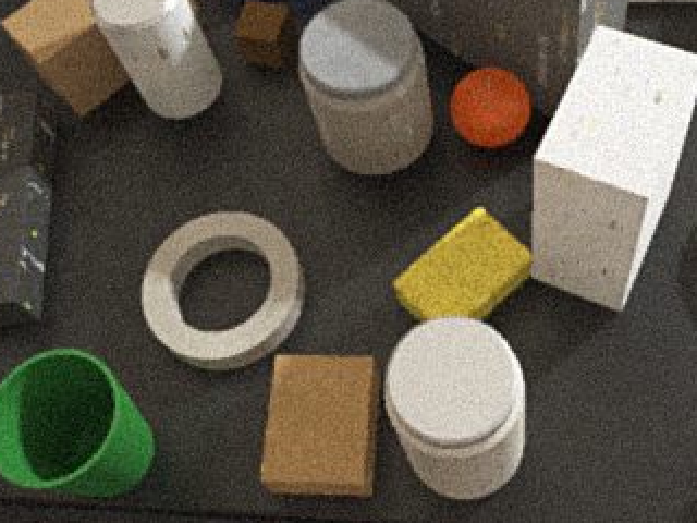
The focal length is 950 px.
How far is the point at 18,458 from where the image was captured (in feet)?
2.032

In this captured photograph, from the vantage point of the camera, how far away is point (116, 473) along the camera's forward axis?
62.7 cm

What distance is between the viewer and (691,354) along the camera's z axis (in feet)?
2.110

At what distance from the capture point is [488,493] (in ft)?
2.040

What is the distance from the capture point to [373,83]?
63.8 cm

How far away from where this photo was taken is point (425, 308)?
0.653 metres
